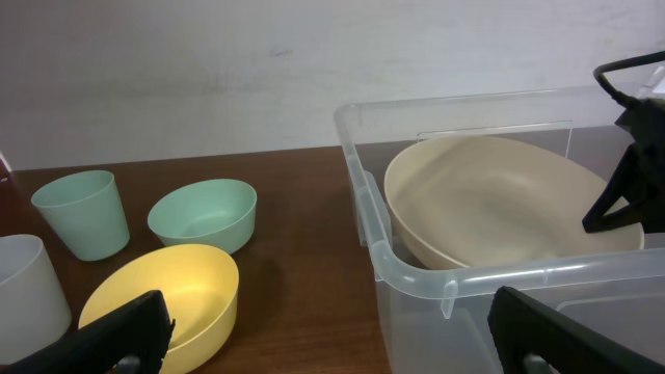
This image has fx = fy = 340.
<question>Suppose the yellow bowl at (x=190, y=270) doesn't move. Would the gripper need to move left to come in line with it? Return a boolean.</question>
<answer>true</answer>
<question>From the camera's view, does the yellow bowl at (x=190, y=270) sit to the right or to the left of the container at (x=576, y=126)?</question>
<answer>left</answer>
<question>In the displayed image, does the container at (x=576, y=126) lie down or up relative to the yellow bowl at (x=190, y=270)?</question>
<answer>up</answer>
